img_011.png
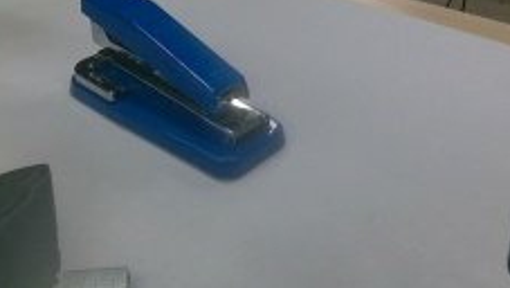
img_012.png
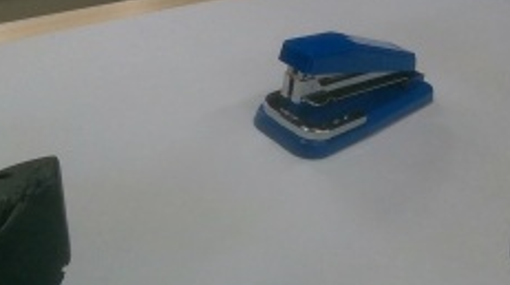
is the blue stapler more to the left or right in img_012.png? right
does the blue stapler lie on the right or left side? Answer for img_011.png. left
